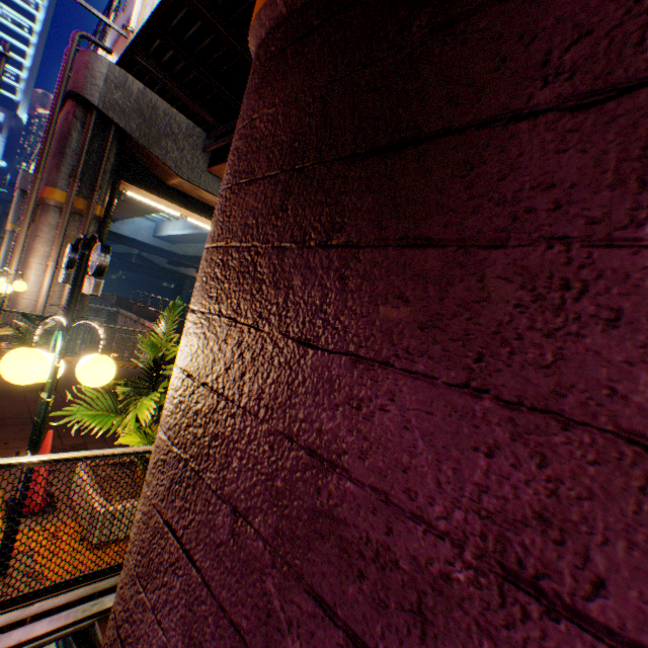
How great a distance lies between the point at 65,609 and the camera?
9.40ft

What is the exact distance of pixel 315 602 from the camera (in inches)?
42.4

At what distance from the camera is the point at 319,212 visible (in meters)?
1.42

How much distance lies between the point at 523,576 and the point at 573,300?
64cm

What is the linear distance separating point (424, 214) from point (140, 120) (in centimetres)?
1307

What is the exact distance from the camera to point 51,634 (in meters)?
2.87

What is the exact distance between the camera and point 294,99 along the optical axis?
1.72 m

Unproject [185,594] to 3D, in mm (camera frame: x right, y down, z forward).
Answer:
(-664, 1302, 1558)

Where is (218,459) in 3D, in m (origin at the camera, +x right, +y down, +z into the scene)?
(-0.52, 0.66, 1.58)

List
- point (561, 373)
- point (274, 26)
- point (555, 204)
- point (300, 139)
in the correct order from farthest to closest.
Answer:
point (274, 26), point (300, 139), point (555, 204), point (561, 373)

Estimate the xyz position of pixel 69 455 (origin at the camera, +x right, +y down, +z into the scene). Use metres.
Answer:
(-2.01, 1.03, 2.56)

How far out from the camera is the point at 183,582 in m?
1.59

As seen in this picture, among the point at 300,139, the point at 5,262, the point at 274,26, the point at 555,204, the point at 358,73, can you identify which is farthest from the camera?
the point at 5,262

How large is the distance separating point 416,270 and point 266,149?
1266mm

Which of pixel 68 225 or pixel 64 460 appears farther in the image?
pixel 68 225

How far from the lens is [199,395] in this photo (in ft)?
5.92

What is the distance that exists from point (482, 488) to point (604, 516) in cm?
23

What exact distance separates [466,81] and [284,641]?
6.54 feet

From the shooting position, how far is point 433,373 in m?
0.95

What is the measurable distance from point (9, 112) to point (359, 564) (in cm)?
7747

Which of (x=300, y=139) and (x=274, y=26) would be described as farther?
(x=274, y=26)

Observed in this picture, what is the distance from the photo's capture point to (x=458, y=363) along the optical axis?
91 centimetres

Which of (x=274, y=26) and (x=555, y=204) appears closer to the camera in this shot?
(x=555, y=204)
